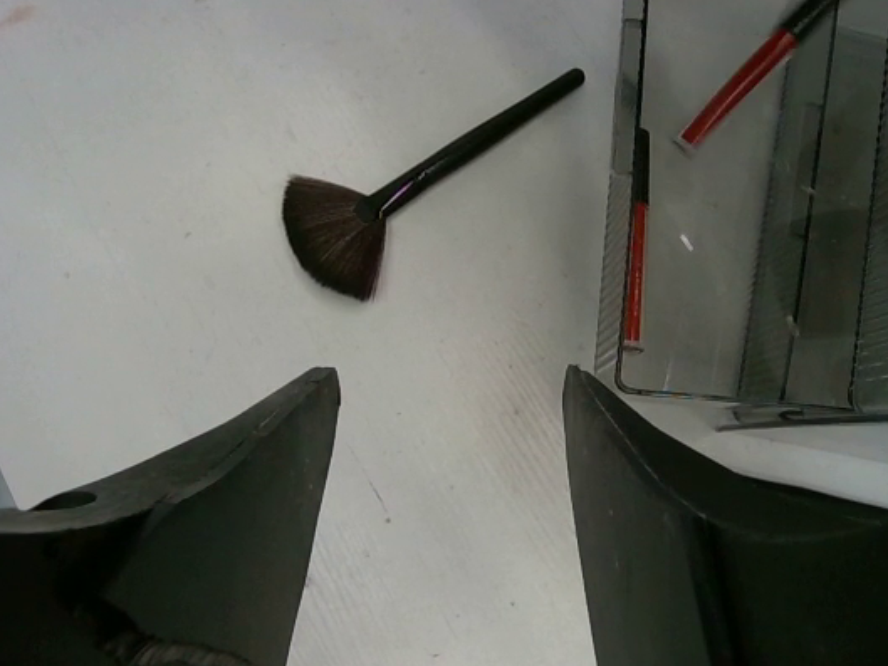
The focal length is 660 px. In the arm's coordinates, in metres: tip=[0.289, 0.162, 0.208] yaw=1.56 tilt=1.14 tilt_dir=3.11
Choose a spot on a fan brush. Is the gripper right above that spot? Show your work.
Fan brush: at (346, 230)
Going straight down, the gripper lands at: (446, 441)
Error right in the image: about -0.054 m
Error up in the image: about 0.106 m
Image right, in the arm's axes = (cos(yaw), sin(yaw)) = (cos(1.56), sin(1.56)) = (0.011, 1.000)
Image up, in the arm's axes = (-sin(yaw), cos(yaw)) = (-1.000, 0.011)
Move = error right * image right + error up * image up = -0.054 * (0.011, 1.000) + 0.106 * (-1.000, 0.011) = (-0.107, -0.053) m
Target = tip + move = (0.289, 0.162) + (-0.107, -0.053) = (0.182, 0.109) m
Distance to move = sqrt((-0.107)^2 + (-0.053)^2) = 0.119 m
Lined up (within 0.02 m)? 0.119 >= 0.02, so no
